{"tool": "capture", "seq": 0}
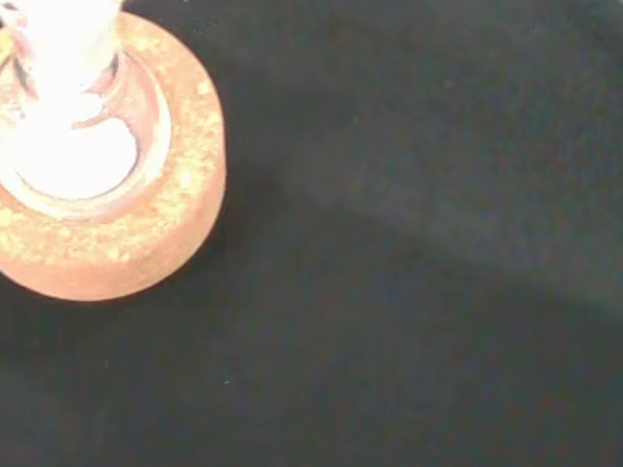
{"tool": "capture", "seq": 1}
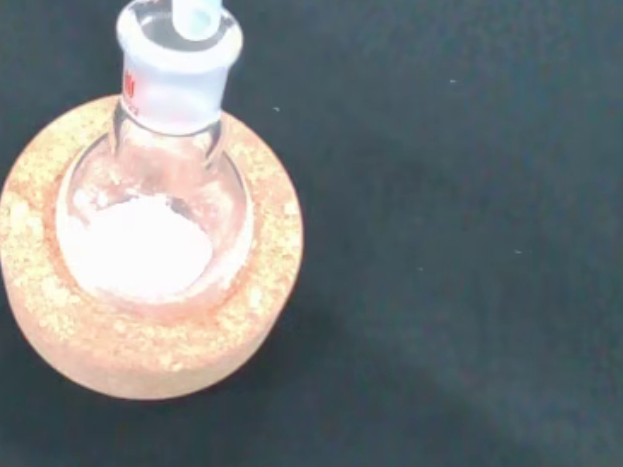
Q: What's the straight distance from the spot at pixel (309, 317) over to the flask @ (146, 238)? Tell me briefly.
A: roughly 6.5 cm
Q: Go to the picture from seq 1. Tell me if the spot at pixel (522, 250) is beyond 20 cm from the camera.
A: yes
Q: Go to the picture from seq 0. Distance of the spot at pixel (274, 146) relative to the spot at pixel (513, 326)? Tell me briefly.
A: Roughly 8.8 cm in a straight line.
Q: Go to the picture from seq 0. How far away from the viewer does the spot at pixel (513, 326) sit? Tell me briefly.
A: Depth: 30.4 cm.
